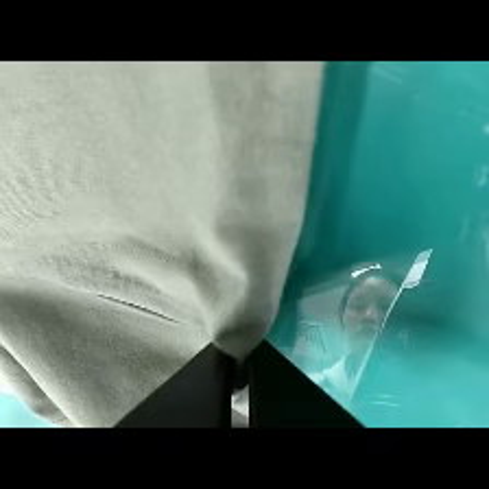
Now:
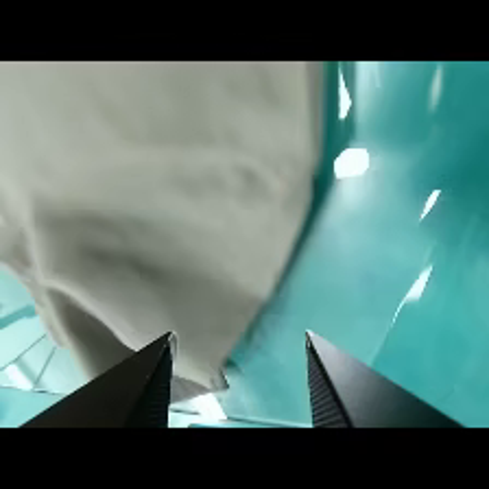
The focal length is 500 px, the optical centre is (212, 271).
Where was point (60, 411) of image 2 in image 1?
on the gripper
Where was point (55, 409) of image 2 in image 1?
on the gripper
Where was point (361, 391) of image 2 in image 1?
on the gripper
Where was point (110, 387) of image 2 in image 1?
on the gripper
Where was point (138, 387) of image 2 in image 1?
on the gripper
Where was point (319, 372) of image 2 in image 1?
on the gripper
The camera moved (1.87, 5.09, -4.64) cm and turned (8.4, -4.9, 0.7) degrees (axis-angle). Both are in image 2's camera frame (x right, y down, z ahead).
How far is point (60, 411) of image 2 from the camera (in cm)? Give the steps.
In image 1: it moves with the camera, so can't triangulate
Depth by eye ≈ 10.9 cm
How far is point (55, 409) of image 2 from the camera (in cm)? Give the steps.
In image 1: it moves with the camera, so can't triangulate
Depth by eye ≈ 11.0 cm
